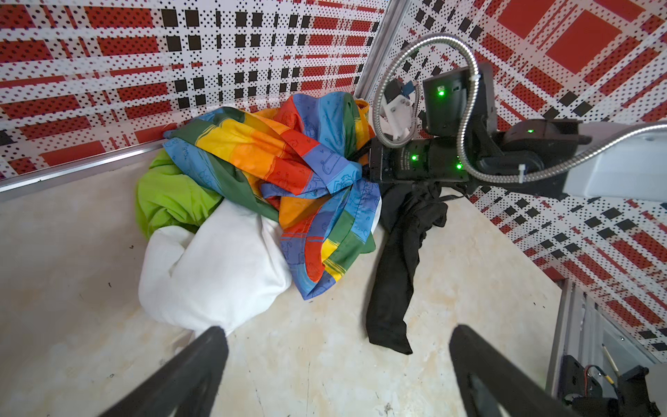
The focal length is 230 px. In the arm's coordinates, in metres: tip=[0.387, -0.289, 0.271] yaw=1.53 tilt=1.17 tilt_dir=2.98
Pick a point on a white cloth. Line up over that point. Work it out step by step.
White cloth: at (216, 275)
Where the gripper would land: (277, 388)
Error right in the image ≈ -0.091 m
Error up in the image ≈ 0.095 m
Image right, in the arm's axes = (cos(yaw), sin(yaw)) = (cos(1.53), sin(1.53)) = (0.041, 0.999)
Image up, in the arm's axes = (-sin(yaw), cos(yaw)) = (-0.999, 0.041)
Move = error right * image right + error up * image up = -0.091 * (0.041, 0.999) + 0.095 * (-0.999, 0.041) = (-0.099, -0.087) m
Goal = tip + move = (0.387, -0.289) + (-0.099, -0.087) = (0.288, -0.376) m
Length of the move = sqrt((-0.099)^2 + (-0.087)^2) = 0.132 m
Already lined up (within 0.02 m)? 0.132 >= 0.02, so no
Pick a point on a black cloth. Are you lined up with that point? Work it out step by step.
Black cloth: at (413, 206)
Where the gripper would land: (277, 388)
Error right in the image ≈ 0.218 m
Error up in the image ≈ 0.273 m
Image right, in the arm's axes = (cos(yaw), sin(yaw)) = (cos(1.53), sin(1.53)) = (0.041, 0.999)
Image up, in the arm's axes = (-sin(yaw), cos(yaw)) = (-0.999, 0.041)
Move = error right * image right + error up * image up = 0.218 * (0.041, 0.999) + 0.273 * (-0.999, 0.041) = (-0.264, 0.229) m
Goal = tip + move = (0.387, -0.289) + (-0.264, 0.229) = (0.123, -0.060) m
Length of the move = sqrt((-0.264)^2 + 0.229^2) = 0.349 m
Lined up (within 0.02 m)? 0.349 >= 0.02, so no
